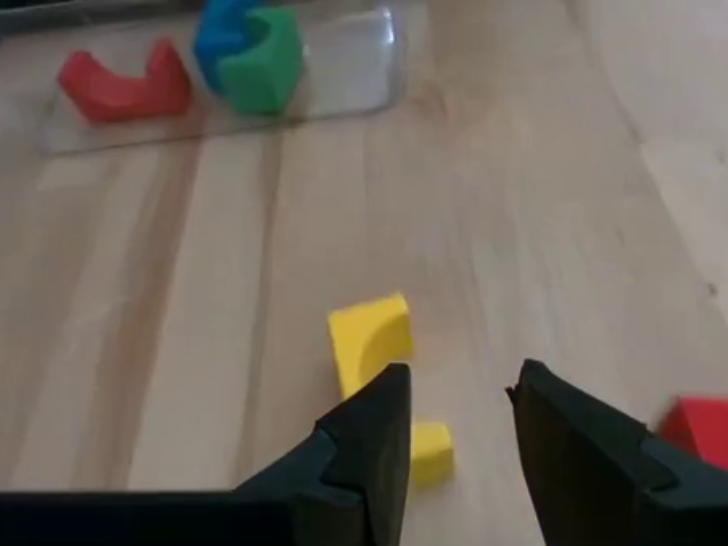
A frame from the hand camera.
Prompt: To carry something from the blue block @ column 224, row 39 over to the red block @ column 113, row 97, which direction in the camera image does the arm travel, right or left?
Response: Left.

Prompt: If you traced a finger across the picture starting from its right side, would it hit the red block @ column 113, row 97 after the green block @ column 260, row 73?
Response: Yes.

